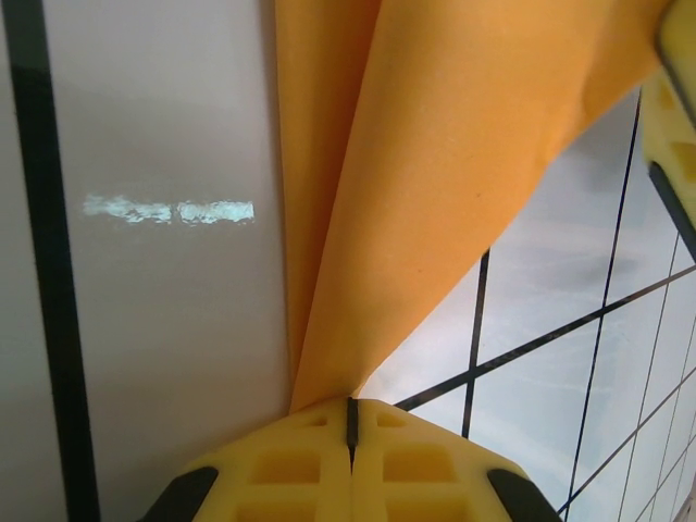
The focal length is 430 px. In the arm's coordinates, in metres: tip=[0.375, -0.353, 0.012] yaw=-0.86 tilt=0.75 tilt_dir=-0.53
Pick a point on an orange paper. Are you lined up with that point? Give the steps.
Orange paper: at (457, 163)
Where the gripper would land if lowered vertically: (343, 414)
Error right in the image ≈ 0.009 m
Error up in the image ≈ 0.055 m
Image right, in the arm's axes = (cos(yaw), sin(yaw)) = (cos(-0.86), sin(-0.86)) = (0.652, -0.758)
Image up, in the arm's axes = (-sin(yaw), cos(yaw)) = (0.758, 0.652)
Move = error right × image right + error up × image up = 0.009 × (0.652, -0.758) + 0.055 × (0.758, 0.652) = (0.048, 0.029) m
New position = tip + move = (0.375, -0.353) + (0.048, 0.029) = (0.423, -0.324) m
Length of the move = √(0.048² + 0.029²) = 0.056 m
Lined up (within 0.02 m)? 0.056 ≥ 0.02, so no
